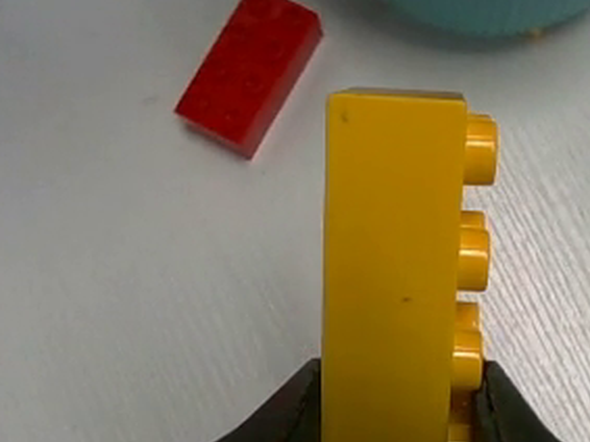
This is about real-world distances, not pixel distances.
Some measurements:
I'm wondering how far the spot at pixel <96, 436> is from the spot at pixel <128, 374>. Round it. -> 3 cm
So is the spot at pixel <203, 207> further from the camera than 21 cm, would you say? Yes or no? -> Yes
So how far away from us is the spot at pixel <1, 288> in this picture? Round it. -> 35 cm
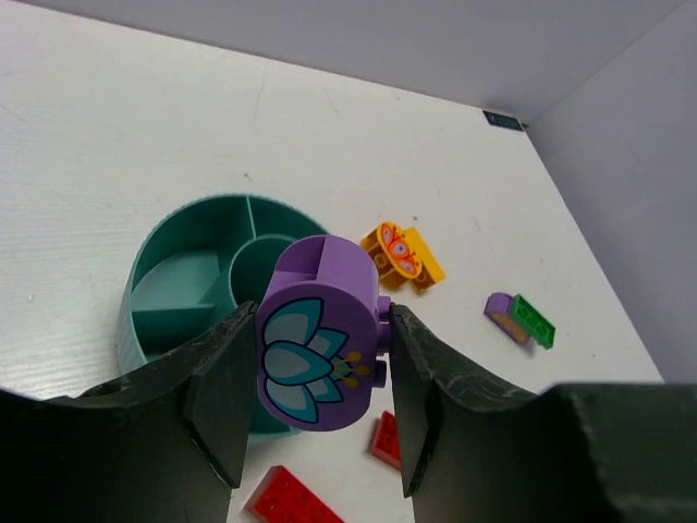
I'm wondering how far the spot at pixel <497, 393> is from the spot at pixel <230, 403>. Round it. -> 6 cm
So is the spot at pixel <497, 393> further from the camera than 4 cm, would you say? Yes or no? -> Yes
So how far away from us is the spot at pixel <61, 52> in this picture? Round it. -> 36 cm
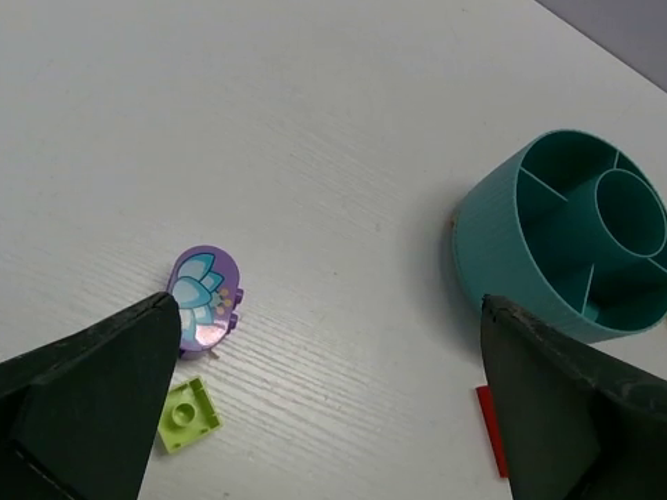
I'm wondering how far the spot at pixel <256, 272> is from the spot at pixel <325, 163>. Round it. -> 10 cm
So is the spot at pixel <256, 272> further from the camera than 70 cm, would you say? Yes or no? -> No
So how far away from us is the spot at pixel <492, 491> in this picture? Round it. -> 37 cm
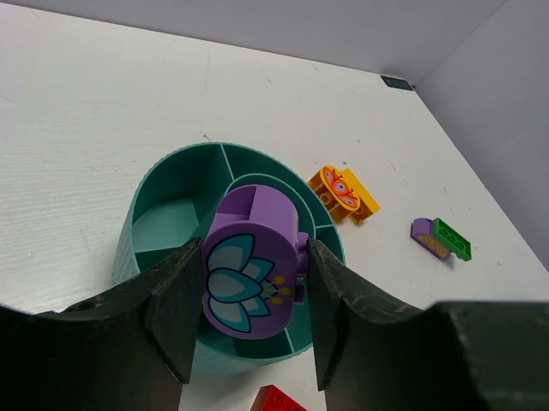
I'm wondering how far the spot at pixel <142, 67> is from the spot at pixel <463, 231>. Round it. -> 53 cm
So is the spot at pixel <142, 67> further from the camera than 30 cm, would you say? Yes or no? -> Yes
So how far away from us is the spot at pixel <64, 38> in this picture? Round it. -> 34 cm
